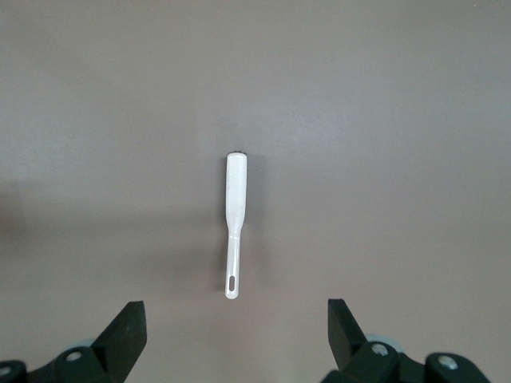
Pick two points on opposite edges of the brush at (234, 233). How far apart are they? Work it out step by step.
True span: about 28.5 cm
Opposite edges: (232, 298), (237, 152)
Apparent span = sqrt((237 - 232)^2 + (298 - 152)^2) = 146 px
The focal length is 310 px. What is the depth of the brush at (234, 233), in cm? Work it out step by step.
Distance = focal length * true span / apparent span = 310 * 28.5 / 146 = 60.5 cm
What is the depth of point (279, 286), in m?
0.666
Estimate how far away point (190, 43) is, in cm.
60.9
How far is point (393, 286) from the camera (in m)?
0.671
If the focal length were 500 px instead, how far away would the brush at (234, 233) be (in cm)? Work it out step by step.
Distance = focal length * true span / apparent span = 500 * 28.5 / 146 = 97.6 cm
